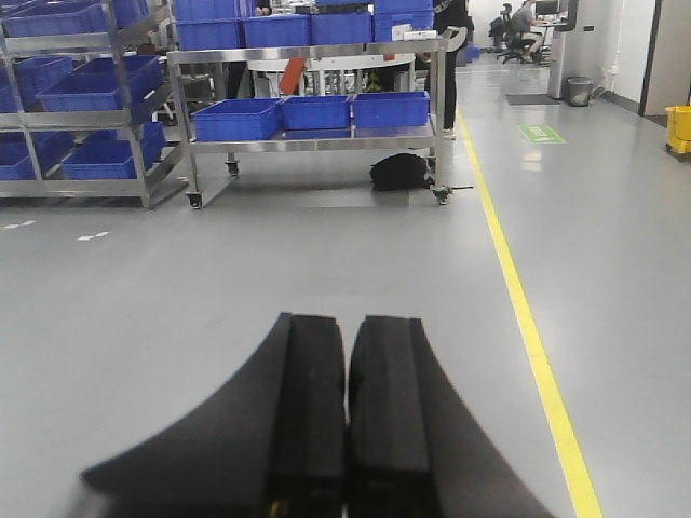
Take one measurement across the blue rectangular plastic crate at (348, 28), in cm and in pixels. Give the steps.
True size ≈ 30.7 cm
Endpoints: (312, 30), (371, 27)
Size in pixels = √((371 - 312)² + (30 - 27)²) = 59 px
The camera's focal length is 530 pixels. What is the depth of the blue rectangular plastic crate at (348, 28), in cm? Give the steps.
Distance from the camera = focal length · true size / size in pixels = 530 · 30.7 / 59 = 275.8 cm
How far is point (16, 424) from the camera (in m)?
1.424
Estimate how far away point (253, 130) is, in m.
2.891
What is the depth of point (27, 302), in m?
2.064
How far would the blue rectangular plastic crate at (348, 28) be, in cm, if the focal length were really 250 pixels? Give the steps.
Distance from the camera = focal length · true size / size in pixels = 250 · 30.7 / 59 = 130.1 cm
